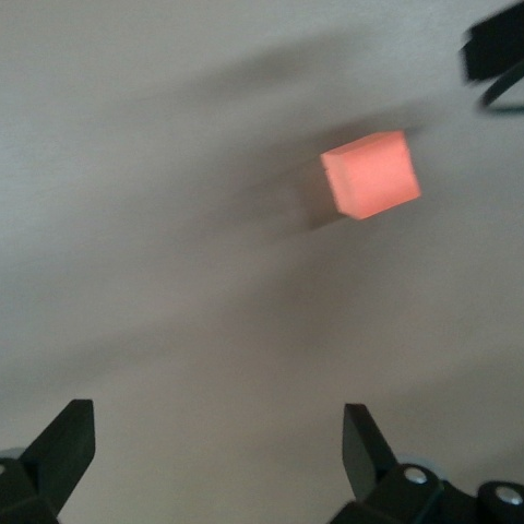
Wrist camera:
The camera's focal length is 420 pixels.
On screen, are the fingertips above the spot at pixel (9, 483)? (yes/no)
Yes.
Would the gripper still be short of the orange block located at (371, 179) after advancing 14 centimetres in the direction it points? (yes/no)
yes
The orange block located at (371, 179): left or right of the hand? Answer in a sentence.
Compared with the jaws, the orange block located at (371, 179) is off to the right.
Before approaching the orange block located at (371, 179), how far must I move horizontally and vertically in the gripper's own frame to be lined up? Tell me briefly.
Shift 12.1 centimetres right and 12.0 centimetres up.
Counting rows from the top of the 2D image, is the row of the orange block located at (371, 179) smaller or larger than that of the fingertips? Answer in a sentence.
The row number is smaller for the orange block located at (371, 179).
